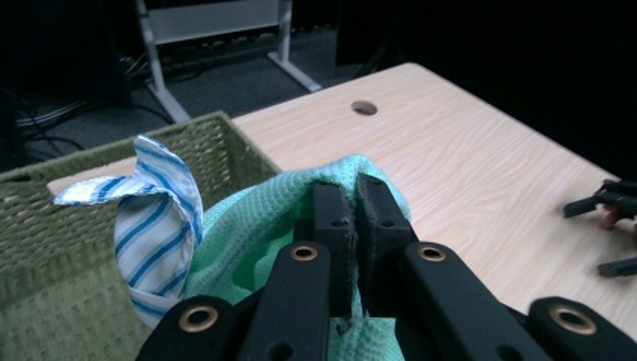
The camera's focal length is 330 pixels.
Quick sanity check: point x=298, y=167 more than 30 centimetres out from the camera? Yep
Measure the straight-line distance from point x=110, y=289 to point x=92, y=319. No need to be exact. 3 centimetres
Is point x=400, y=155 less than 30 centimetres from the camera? Nope
